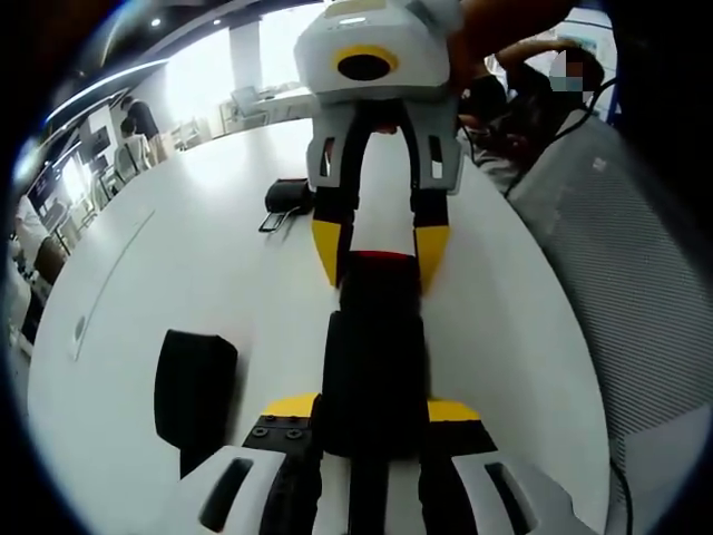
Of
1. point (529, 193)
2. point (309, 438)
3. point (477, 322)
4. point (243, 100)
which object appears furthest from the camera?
point (243, 100)

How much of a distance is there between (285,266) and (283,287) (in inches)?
0.81

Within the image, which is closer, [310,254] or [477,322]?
[477,322]

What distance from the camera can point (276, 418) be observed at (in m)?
0.076

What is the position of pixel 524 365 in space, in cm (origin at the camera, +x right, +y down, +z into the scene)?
(10.7, 5.5, 13.1)

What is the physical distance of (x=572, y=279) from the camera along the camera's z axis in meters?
0.179

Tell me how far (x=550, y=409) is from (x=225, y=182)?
1.529 ft

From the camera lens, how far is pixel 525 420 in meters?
0.107

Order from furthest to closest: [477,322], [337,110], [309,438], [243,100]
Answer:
[243,100]
[477,322]
[337,110]
[309,438]

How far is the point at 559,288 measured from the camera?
172 mm

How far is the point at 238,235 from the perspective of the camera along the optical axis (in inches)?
8.28

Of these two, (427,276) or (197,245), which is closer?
(427,276)

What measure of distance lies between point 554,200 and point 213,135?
4493 mm

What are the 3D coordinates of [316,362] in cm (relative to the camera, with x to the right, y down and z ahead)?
(-3.1, 4.7, 13.6)

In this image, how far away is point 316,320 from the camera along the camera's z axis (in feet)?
0.504

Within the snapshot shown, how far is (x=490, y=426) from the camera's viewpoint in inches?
4.28

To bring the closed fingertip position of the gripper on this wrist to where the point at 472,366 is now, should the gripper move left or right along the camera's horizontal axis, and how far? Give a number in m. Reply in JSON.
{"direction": "right", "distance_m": 0.063}

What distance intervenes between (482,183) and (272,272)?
0.965 feet

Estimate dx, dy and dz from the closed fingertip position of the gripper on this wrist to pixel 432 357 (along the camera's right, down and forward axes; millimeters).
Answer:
(36, -14, 23)

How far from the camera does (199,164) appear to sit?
0.382 metres

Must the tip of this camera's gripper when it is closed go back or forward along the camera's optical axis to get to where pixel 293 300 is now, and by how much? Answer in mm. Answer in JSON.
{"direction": "forward", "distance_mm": 48}

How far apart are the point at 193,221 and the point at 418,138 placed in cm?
28.0

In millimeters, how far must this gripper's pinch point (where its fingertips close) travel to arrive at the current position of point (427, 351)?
45

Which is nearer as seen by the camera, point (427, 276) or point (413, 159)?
point (413, 159)

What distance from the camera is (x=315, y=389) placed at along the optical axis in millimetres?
125

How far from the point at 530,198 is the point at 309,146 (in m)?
0.273

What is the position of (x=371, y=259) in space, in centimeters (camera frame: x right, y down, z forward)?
(0.2, -1.7, 15.3)
